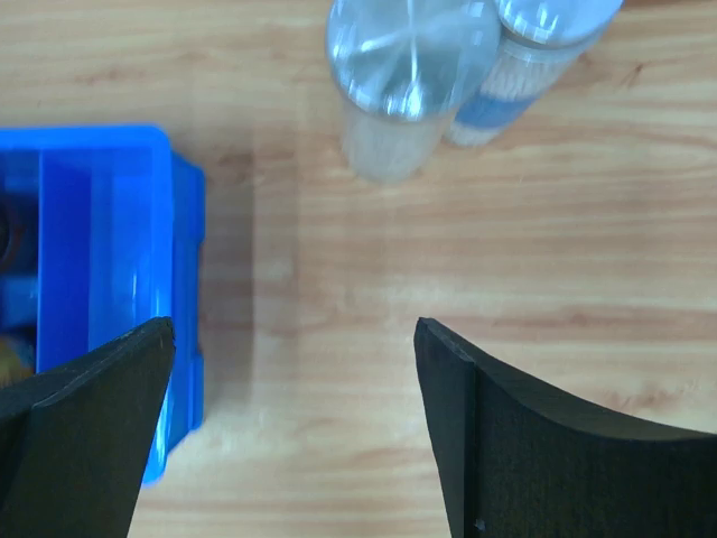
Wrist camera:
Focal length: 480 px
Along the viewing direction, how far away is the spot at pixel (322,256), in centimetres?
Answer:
approx. 34 cm
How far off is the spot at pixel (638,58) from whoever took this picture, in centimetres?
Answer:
approx. 35 cm
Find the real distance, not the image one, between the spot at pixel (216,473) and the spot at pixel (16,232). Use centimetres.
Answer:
approx. 21 cm
